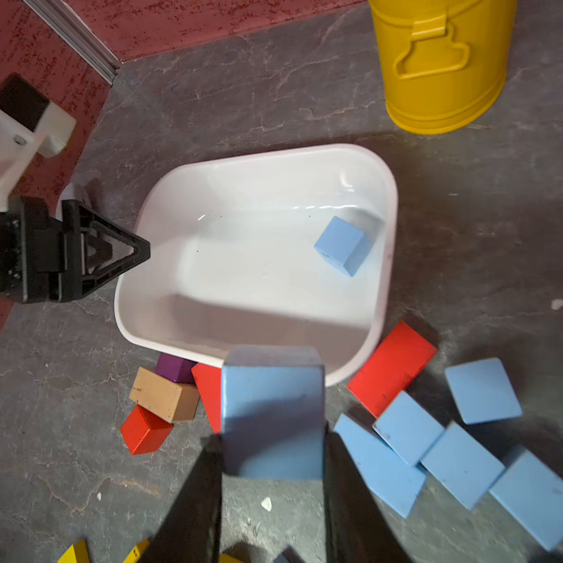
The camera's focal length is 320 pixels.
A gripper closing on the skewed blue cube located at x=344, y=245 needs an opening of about 3.9 centimetres.
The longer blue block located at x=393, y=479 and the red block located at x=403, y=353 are 7.4 centimetres apart.
